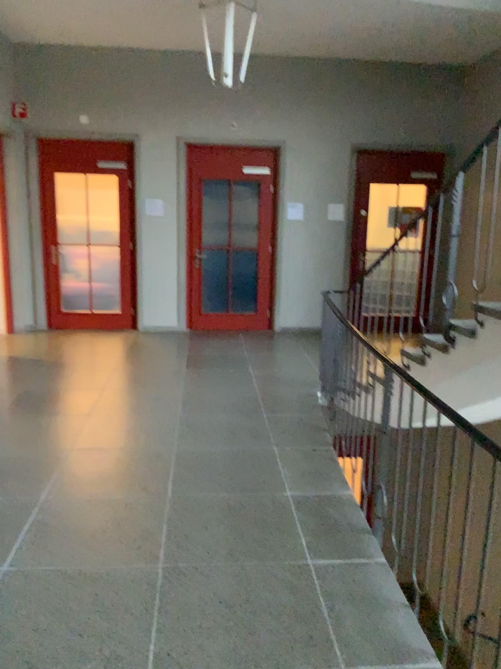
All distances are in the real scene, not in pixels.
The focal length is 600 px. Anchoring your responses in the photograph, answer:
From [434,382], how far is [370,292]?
3.47 feet

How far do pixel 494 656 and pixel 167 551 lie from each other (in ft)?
4.94

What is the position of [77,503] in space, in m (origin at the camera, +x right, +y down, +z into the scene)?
(-0.93, 0.90, 3.22)

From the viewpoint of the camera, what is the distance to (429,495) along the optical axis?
2.30 metres

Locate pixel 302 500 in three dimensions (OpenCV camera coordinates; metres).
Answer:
(0.29, 0.92, 3.33)

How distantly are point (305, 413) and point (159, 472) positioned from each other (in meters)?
1.46

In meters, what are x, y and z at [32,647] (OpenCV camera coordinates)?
(-0.79, 1.13, 2.18)

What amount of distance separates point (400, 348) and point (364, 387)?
90 cm

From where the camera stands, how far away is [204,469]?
3660mm

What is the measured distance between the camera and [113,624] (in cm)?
230

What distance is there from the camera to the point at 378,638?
2271 millimetres

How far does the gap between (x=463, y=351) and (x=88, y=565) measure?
2.43 m

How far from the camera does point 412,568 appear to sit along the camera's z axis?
238cm

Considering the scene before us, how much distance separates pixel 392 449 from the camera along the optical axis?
2.74 m

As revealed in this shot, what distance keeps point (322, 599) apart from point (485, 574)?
34.2 inches

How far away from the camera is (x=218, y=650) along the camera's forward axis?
2.19m

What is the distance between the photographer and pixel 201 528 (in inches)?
118

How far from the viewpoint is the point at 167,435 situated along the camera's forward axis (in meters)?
4.15
